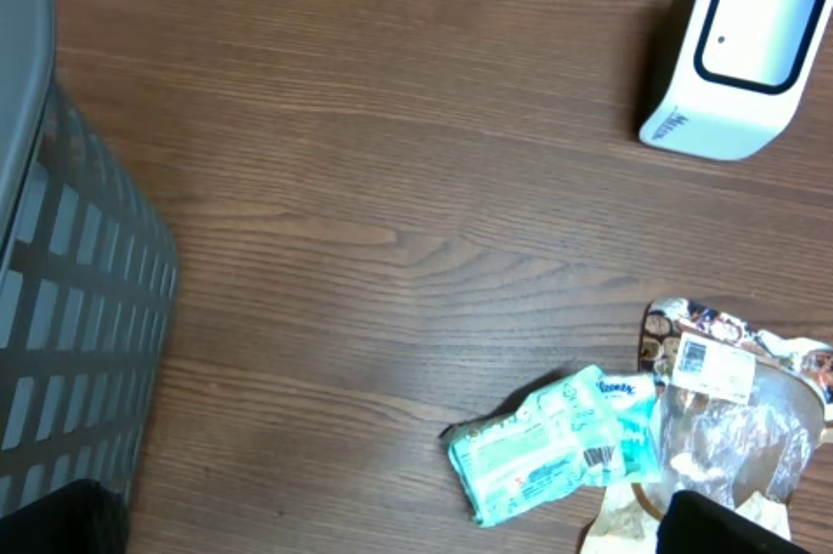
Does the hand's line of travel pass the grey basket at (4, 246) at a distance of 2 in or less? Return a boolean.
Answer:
false
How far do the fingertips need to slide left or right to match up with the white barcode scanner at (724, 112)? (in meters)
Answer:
Should be 0.229 m right.
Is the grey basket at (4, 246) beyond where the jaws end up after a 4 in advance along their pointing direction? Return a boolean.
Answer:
false
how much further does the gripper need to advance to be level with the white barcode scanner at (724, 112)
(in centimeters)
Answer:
33.4 cm.
